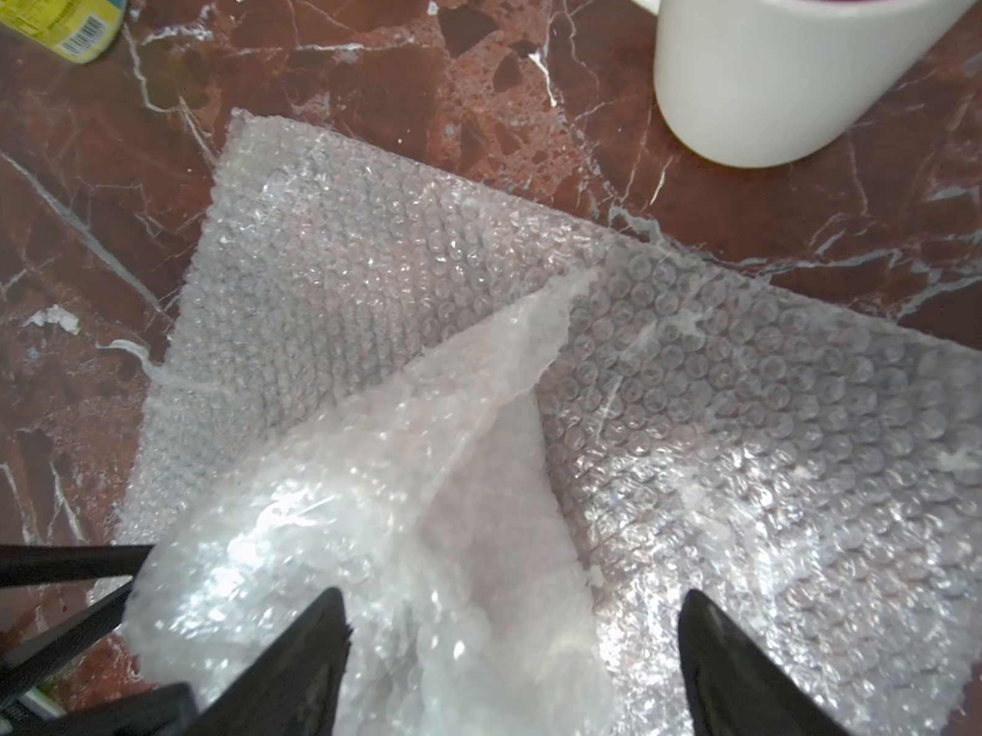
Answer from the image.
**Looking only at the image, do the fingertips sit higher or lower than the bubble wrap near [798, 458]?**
lower

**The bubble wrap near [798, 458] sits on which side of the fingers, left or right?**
right

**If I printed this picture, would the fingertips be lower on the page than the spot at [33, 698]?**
no

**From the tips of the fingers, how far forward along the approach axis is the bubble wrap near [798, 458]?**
0.073 m

